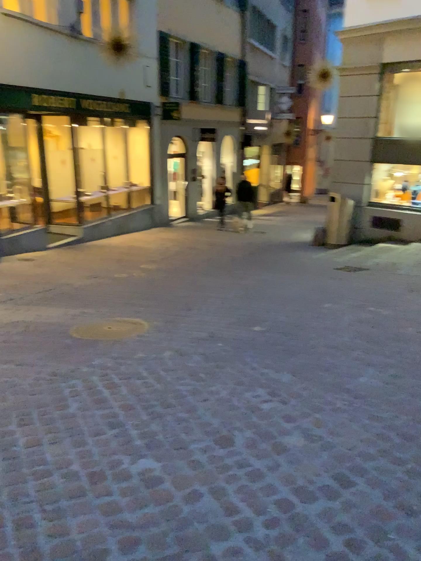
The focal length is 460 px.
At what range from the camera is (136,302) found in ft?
16.2

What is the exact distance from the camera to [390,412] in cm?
261

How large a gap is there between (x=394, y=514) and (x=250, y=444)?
705 millimetres

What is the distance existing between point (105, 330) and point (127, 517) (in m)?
2.35

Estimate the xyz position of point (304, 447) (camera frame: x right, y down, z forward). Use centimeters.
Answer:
(46, 84, 226)

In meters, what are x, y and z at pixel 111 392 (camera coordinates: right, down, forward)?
(-0.59, 0.72, 2.82)

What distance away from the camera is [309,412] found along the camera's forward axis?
261 cm

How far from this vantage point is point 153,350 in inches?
139

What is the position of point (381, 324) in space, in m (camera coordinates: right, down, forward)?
(1.54, 0.45, 4.16)

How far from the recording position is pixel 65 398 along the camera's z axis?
272 centimetres

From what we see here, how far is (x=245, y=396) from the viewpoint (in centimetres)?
279

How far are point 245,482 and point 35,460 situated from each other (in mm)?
967

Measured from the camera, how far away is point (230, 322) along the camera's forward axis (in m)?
4.20

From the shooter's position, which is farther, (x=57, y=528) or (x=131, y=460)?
(x=131, y=460)

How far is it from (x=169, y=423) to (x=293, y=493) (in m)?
0.80

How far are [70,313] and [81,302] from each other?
0.41 metres

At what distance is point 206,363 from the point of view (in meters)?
3.27

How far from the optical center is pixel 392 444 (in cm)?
229

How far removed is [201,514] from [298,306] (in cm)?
314
